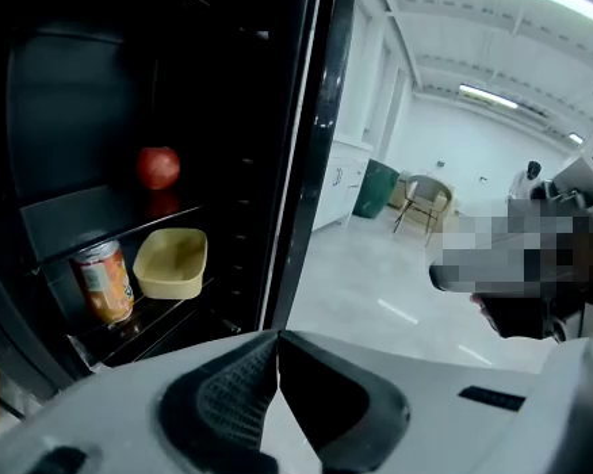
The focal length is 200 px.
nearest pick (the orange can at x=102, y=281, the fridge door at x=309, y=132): the orange can
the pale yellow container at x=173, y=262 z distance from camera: 34.8 centimetres
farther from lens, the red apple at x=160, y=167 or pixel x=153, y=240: pixel x=153, y=240
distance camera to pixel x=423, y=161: 436.3 centimetres
